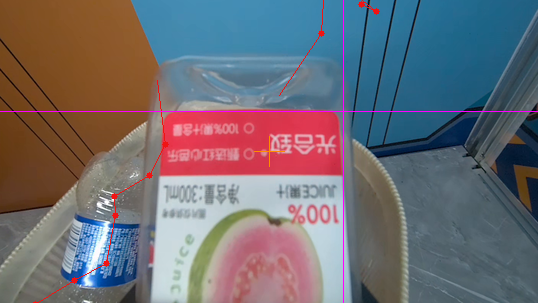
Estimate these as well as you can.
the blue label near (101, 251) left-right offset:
left: 4 inches
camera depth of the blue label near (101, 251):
7 inches
